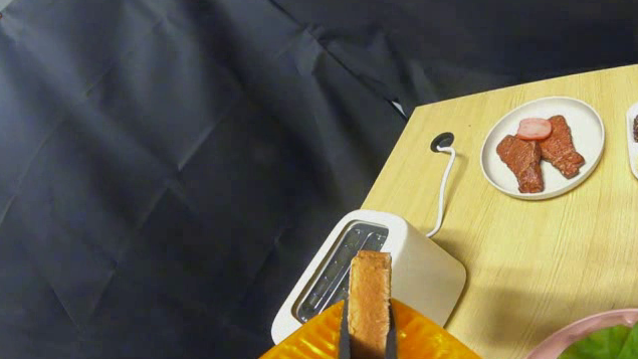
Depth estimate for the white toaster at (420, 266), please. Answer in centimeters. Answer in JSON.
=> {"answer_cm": 32.2}
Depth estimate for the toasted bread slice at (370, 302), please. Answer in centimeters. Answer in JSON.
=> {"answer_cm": 12.6}
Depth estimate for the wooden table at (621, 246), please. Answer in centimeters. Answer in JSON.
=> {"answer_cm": 24.2}
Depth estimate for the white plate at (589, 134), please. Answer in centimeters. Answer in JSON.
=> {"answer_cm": 34.7}
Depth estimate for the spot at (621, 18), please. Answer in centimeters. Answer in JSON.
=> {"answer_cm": 32.0}
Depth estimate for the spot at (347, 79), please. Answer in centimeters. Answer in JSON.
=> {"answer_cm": 98.7}
